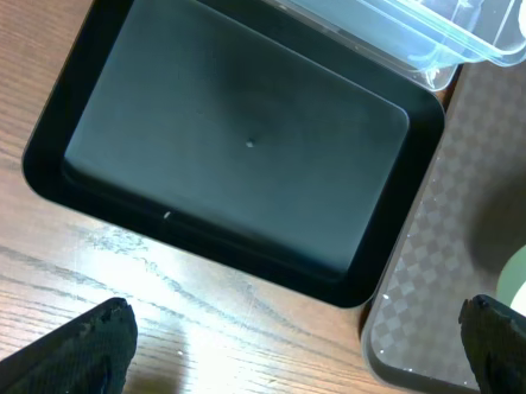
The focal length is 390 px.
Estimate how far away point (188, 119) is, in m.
0.307
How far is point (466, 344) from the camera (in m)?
0.090
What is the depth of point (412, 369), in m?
0.365
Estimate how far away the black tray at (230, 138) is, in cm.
30.4
